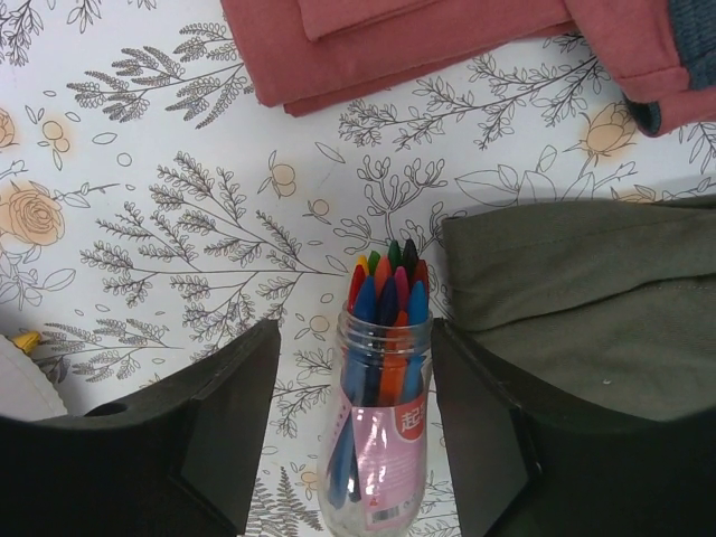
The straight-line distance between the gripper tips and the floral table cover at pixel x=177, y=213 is 0.100m.
